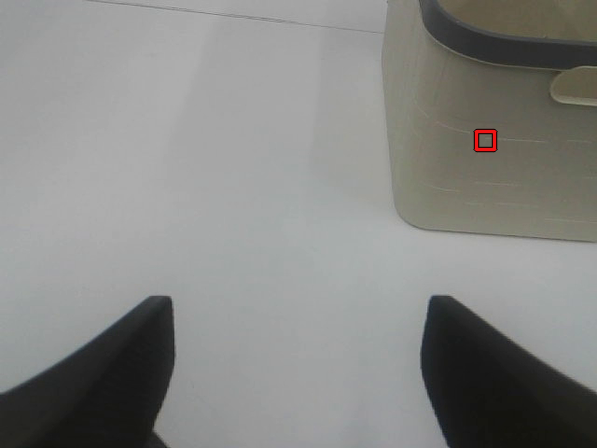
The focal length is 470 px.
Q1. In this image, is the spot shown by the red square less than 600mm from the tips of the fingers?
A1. yep

